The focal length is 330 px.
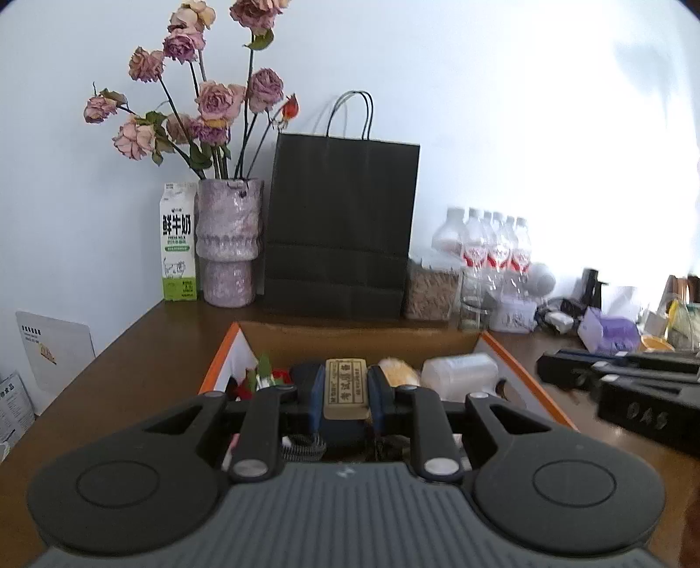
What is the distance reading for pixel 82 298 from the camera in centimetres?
70.2

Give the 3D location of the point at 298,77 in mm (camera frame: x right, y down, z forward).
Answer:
(-100, -443, 564)

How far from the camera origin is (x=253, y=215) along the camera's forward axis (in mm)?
569

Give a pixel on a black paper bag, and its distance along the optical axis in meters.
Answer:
(341,236), 0.573 meters

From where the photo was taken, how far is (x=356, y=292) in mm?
599

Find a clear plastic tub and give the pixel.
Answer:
(459, 374)

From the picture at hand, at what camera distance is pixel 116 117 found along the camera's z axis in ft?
1.84

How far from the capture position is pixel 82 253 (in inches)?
26.08

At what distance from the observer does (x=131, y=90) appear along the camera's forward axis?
540mm

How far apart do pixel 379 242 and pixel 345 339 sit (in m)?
0.23

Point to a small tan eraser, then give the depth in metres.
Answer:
(345, 387), 0.125 metres

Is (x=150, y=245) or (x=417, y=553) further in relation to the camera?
(x=150, y=245)

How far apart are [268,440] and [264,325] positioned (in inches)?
13.25

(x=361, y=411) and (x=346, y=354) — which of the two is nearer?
(x=361, y=411)

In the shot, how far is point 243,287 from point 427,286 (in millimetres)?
353

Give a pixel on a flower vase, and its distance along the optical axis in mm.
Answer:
[229, 240], 554 mm

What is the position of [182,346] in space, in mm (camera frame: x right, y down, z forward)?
(-250, 83, 450)

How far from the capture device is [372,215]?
1.838ft

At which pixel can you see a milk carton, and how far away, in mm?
(178, 243), 575 mm

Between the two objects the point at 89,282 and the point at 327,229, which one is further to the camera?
the point at 89,282

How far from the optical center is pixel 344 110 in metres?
0.59

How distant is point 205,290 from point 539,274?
2.403 ft
